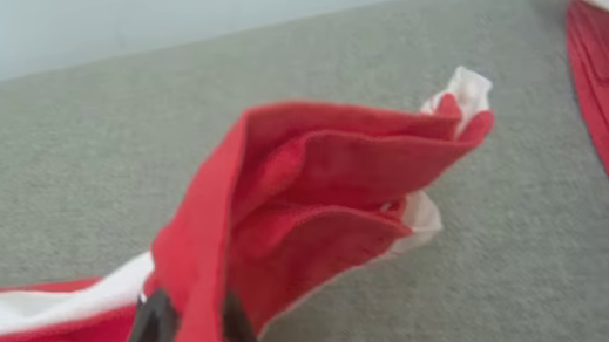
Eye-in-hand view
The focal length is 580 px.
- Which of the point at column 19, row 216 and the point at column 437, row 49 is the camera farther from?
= point at column 437, row 49
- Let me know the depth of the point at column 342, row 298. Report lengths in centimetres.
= 17.3
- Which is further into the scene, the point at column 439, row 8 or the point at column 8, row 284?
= point at column 439, row 8
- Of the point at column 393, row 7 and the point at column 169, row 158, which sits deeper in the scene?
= point at column 393, row 7
